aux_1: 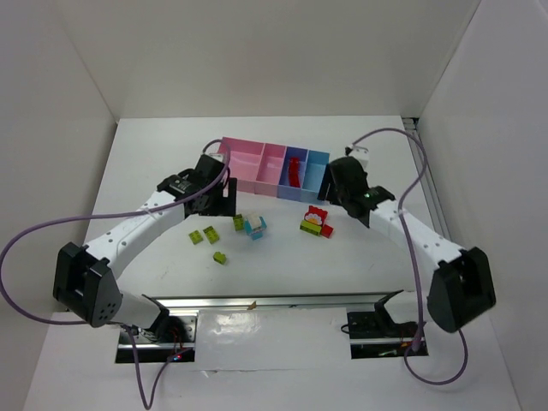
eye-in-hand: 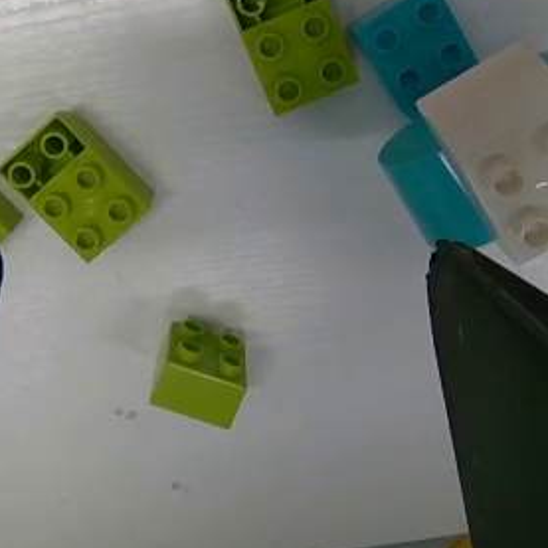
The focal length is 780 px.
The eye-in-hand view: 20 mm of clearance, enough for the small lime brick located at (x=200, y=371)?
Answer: No
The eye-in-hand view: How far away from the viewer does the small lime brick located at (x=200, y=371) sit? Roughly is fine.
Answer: Approximately 279 mm
